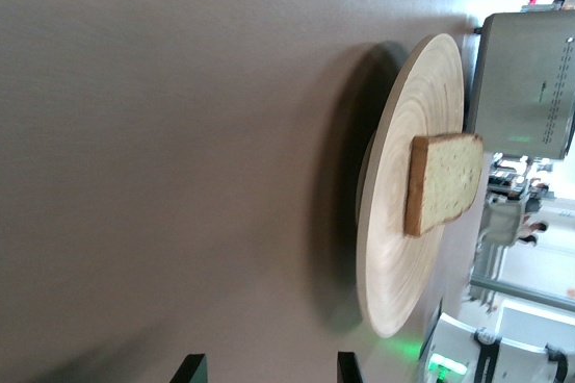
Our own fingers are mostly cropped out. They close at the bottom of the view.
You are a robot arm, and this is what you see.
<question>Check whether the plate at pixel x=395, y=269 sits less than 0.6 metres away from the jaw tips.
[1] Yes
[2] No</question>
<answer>1</answer>
